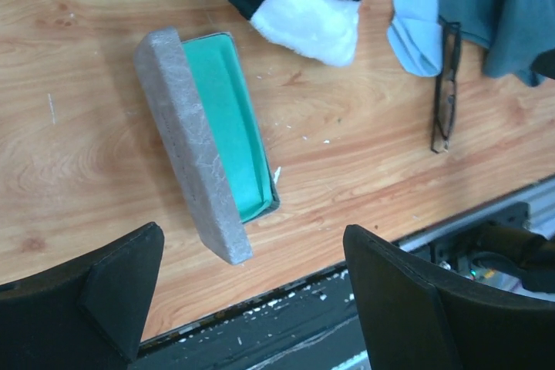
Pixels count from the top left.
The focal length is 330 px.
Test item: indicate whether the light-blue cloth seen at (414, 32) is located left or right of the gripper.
Right
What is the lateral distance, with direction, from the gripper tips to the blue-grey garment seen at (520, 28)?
Right 298 millimetres
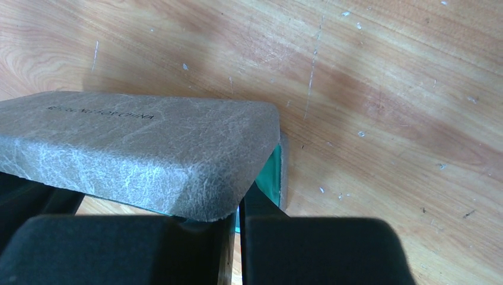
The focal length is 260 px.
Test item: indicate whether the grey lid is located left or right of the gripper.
Left
